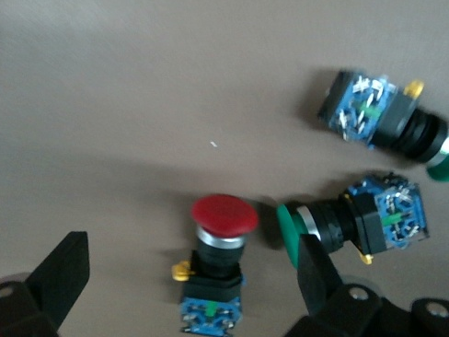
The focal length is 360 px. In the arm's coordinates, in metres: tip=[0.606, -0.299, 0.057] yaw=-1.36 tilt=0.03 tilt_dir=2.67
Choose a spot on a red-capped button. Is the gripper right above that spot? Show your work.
Red-capped button: at (220, 217)
Going straight down, the gripper lands at: (199, 223)
Offset right in the picture: about 0.012 m
Offset up in the picture: about 0.003 m
Picture right, in the arm's axes = (cos(yaw), sin(yaw)) = (cos(-1.36), sin(-1.36)) = (0.209, -0.978)
Picture up, in the arm's axes = (-sin(yaw), cos(yaw)) = (0.978, 0.209)
Move = offset right * picture right + offset up * picture up = 0.012 * (0.209, -0.978) + 0.003 * (0.978, 0.209) = (0.005, -0.011) m
New position = tip + move = (0.606, -0.299) + (0.005, -0.011) = (0.611, -0.310) m
Distance to move = sqrt(0.005^2 + (-0.011)^2) = 0.012 m
Lined up (within 0.02 m)? 0.012 < 0.02, so yes
